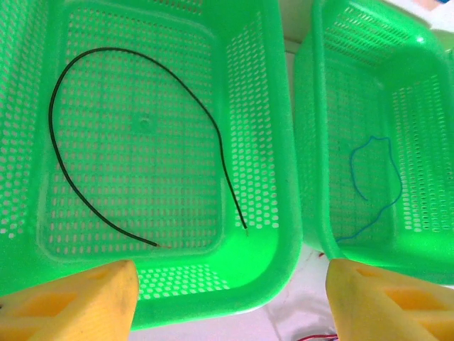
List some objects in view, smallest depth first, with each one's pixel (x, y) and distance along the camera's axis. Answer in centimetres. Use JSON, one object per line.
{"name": "green plastic basket", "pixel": [135, 143], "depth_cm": 30.9}
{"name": "green plastic basket", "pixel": [374, 128], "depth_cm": 46.7}

